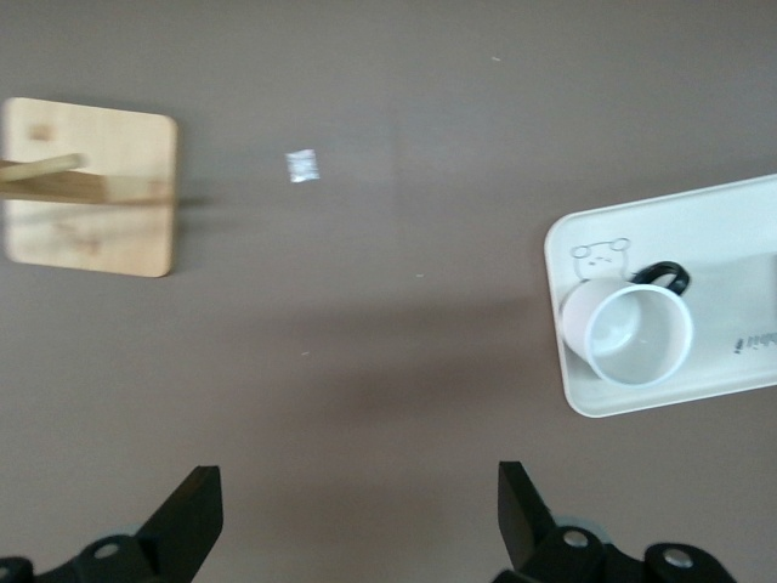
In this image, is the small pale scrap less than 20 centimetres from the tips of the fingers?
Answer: No.
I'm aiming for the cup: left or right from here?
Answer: Confirmed: right.
